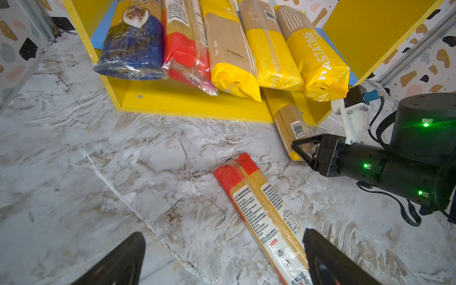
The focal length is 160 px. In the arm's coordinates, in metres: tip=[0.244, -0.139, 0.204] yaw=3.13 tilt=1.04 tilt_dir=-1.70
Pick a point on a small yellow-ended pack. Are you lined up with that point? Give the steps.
Small yellow-ended pack: pixel (233, 68)
Where the gripper would land if lowered vertically: (198, 253)
Error right in the picture: about 0.017 m
Error up in the picture: about 0.187 m
Picture right, in the arm's axes = (cos(yaw), sin(yaw)) = (cos(3.13), sin(3.13)) = (-1.000, 0.012)
Picture up, in the arm's axes = (-sin(yaw), cos(yaw)) = (-0.012, -1.000)
Move = error right * picture right + error up * picture up = 0.017 * (-1.000, 0.012) + 0.187 * (-0.012, -1.000) = (-0.019, -0.187) m
Goal = tip + move = (0.244, -0.139) + (-0.019, -0.187) = (0.225, -0.326) m
Distance to move = sqrt((-0.019)^2 + (-0.187)^2) = 0.188 m
Lined up (within 0.02 m)? 0.188 >= 0.02, so no
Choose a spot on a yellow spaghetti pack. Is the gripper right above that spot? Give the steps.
Yellow spaghetti pack: pixel (325, 71)
Where the gripper would land if lowered vertically: (198, 253)
Error right in the picture: about 0.158 m
Error up in the picture: about 0.212 m
Picture right, in the arm's axes = (cos(yaw), sin(yaw)) = (cos(3.13), sin(3.13)) = (-1.000, 0.012)
Picture up, in the arm's axes = (-sin(yaw), cos(yaw)) = (-0.012, -1.000)
Move = error right * picture right + error up * picture up = 0.158 * (-1.000, 0.012) + 0.212 * (-0.012, -1.000) = (-0.161, -0.210) m
Goal = tip + move = (0.244, -0.139) + (-0.161, -0.210) = (0.083, -0.349) m
Distance to move = sqrt((-0.161)^2 + (-0.210)^2) = 0.265 m
Lined up (within 0.02 m)? 0.265 >= 0.02, so no
